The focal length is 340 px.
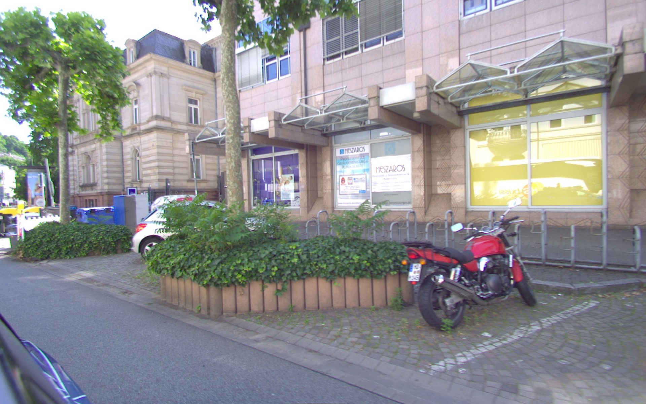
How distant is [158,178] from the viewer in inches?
1014

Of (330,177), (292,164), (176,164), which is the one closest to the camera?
(330,177)

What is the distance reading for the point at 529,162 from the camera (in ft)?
33.4

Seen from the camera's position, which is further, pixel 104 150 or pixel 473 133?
pixel 104 150

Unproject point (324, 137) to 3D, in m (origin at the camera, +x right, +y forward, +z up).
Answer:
(0.26, 14.07, 2.58)

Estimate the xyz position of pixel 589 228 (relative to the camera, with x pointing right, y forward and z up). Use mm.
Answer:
(7270, 8982, -720)

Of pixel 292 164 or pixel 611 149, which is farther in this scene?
pixel 292 164

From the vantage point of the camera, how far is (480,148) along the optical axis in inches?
452

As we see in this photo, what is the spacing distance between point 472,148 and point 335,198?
5.65m

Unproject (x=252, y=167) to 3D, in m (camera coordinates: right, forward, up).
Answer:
(-3.48, 17.76, 1.70)

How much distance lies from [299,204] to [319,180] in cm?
154

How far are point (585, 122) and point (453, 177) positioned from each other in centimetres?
393

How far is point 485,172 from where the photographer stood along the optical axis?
11358 millimetres

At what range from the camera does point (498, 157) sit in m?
11.1

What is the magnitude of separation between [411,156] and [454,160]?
1559 mm

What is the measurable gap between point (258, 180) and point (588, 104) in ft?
45.8

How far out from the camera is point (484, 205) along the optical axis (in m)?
10.9

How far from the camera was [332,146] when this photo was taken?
1439 centimetres

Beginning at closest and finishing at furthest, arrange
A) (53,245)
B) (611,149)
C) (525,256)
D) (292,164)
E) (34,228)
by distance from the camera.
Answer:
(525,256) < (611,149) < (53,245) < (34,228) < (292,164)

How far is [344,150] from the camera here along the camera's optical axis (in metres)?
14.1

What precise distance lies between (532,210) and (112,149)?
30942 millimetres

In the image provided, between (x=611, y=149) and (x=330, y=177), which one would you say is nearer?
(x=611, y=149)

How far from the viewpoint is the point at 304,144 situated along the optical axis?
15113 millimetres
